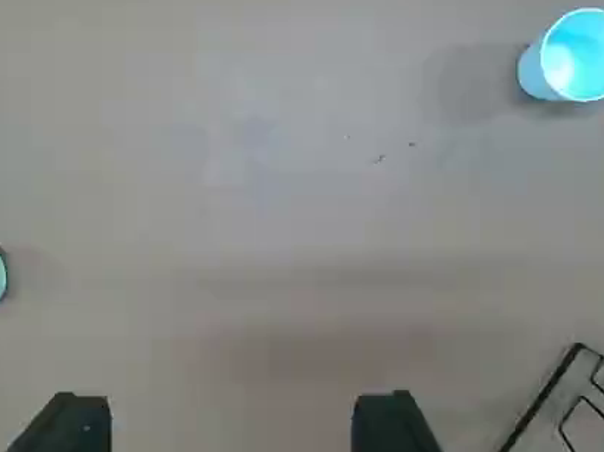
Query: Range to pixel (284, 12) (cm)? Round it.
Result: 57 cm or so.
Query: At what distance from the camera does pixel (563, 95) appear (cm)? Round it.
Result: It's roughly 51 cm from the lens.
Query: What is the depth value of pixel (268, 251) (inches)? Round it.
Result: 23 in or so.
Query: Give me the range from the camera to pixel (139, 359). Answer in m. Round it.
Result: 0.60 m, roughly.
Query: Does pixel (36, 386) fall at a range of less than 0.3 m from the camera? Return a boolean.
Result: false
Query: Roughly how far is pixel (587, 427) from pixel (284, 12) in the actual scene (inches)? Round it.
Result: Close to 21 in.
